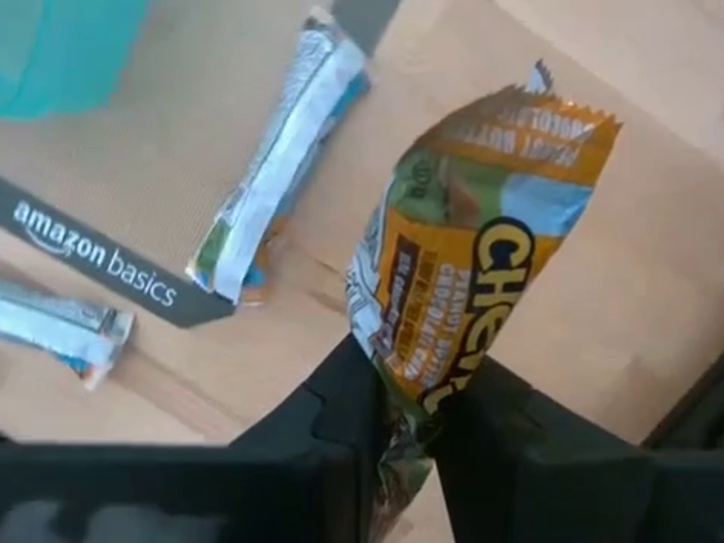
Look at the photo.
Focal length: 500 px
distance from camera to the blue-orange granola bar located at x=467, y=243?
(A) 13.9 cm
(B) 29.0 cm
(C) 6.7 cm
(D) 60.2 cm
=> C
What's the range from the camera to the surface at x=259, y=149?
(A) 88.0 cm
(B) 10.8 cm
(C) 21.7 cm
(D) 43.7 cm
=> C
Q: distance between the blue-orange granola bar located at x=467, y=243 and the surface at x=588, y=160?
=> 1.8 cm
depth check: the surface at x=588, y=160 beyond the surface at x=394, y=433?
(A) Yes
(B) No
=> B
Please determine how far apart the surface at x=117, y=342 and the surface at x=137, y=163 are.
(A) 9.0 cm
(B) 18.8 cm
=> A
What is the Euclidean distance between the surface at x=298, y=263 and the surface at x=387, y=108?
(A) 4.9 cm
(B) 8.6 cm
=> B
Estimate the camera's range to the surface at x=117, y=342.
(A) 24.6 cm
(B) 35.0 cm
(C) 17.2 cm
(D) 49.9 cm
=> A
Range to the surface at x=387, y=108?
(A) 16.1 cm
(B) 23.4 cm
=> B
